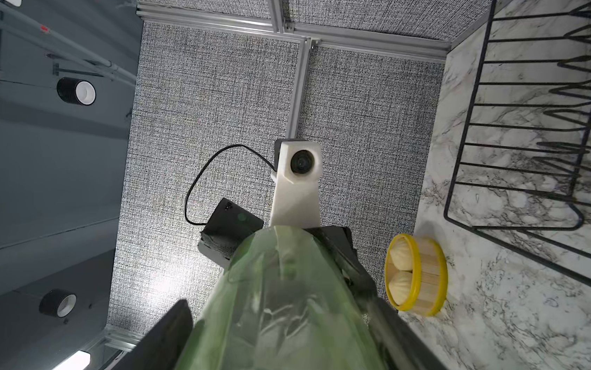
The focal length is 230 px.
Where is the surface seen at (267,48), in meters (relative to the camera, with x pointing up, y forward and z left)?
(0.404, 0.730, 0.090)

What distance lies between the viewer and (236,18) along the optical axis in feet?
2.251

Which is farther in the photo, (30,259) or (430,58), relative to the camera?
(30,259)

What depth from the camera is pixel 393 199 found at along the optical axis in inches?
29.15

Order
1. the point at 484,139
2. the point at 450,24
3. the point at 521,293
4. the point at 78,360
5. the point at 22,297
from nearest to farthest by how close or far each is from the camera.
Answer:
the point at 521,293
the point at 484,139
the point at 450,24
the point at 78,360
the point at 22,297

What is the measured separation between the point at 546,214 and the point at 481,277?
5.70 inches

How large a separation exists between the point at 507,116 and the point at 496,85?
7.4 centimetres

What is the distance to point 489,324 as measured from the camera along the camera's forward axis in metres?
0.400

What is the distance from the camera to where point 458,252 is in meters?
0.497

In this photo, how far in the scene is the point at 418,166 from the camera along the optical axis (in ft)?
2.402

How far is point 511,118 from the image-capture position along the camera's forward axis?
1.366 ft

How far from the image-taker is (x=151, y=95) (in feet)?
2.482

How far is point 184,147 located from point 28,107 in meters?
2.292

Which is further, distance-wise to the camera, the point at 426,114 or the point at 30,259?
the point at 30,259

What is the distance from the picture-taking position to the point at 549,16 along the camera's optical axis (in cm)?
37.5

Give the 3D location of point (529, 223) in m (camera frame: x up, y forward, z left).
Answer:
(-0.051, 0.361, -0.333)

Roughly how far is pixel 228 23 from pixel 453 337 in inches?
36.03

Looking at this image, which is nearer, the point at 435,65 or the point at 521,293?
the point at 521,293

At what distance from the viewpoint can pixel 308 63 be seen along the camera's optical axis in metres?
0.734

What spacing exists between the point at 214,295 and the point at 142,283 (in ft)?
3.025

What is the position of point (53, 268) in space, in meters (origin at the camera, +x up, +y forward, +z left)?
(-0.727, 2.044, 2.265)

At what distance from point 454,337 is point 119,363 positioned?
1.911ft

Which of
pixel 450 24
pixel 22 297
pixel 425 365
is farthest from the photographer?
pixel 22 297
